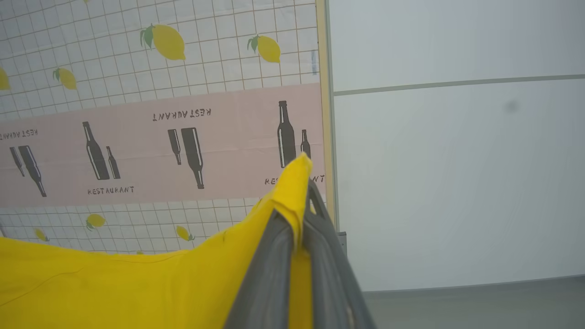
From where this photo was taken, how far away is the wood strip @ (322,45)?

22.4 inches

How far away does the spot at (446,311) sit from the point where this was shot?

35.6 inches

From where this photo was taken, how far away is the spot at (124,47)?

23.3 inches

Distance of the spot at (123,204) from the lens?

28.4 inches

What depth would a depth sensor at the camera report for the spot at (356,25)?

27.5 inches

